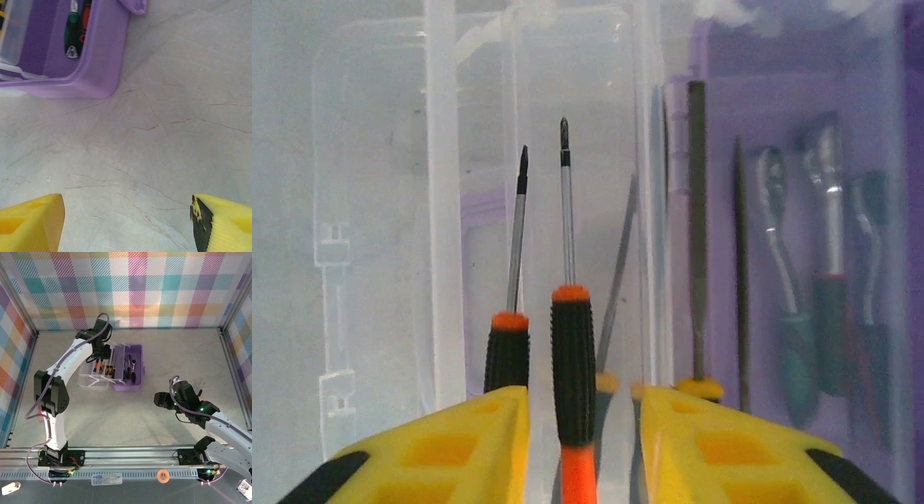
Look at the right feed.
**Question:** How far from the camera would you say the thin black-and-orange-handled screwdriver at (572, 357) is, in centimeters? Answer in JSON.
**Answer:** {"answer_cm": 11.7}

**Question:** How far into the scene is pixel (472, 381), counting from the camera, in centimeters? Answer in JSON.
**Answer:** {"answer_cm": 23.7}

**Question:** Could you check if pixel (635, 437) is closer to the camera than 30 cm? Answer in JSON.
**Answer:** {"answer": true}

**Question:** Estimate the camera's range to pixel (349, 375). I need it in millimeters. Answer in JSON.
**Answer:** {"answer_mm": 243}

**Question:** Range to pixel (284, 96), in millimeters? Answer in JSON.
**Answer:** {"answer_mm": 242}

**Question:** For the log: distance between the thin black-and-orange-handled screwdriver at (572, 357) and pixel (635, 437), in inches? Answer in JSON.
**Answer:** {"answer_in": 2.2}

